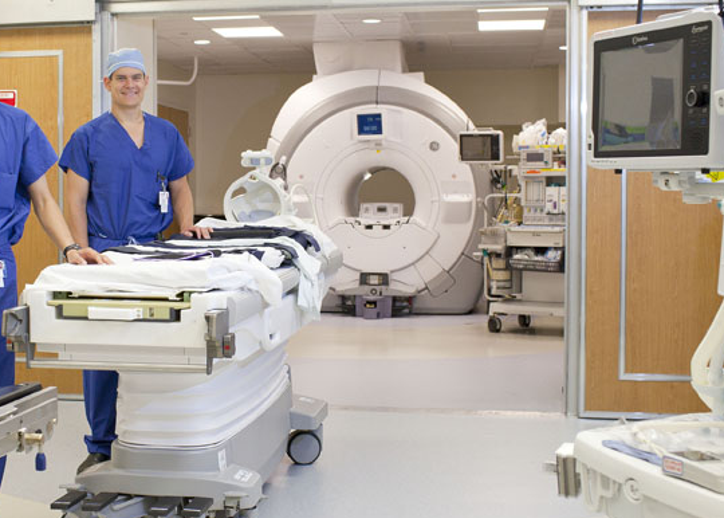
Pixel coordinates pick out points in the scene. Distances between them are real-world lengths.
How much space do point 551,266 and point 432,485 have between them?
4052 mm

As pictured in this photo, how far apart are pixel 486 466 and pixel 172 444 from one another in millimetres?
1574

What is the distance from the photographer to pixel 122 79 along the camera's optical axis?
3.51 meters

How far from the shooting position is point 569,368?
4789 millimetres

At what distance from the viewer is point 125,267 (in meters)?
2.55

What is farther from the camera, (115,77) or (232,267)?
(115,77)

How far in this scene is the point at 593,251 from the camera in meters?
4.74

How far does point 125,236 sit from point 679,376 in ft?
8.68

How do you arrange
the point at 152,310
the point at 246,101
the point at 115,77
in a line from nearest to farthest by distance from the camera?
the point at 152,310, the point at 115,77, the point at 246,101

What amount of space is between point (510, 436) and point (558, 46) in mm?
7021

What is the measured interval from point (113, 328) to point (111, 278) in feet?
0.44

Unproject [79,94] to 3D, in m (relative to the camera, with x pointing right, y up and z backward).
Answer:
(-1.42, 0.83, -5.05)

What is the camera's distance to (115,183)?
356 centimetres

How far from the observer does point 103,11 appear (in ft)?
16.6

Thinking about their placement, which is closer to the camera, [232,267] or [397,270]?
[232,267]

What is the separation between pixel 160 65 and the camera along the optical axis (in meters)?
11.9

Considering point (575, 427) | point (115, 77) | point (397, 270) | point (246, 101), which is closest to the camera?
point (115, 77)

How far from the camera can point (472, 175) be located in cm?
901

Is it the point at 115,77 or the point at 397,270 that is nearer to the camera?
the point at 115,77

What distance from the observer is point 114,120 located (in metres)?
3.57

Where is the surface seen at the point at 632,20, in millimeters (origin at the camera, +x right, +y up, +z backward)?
(1214, 1071, -4660)

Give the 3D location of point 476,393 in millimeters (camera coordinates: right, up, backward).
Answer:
(620, -731, -5495)

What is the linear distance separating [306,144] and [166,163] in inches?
218
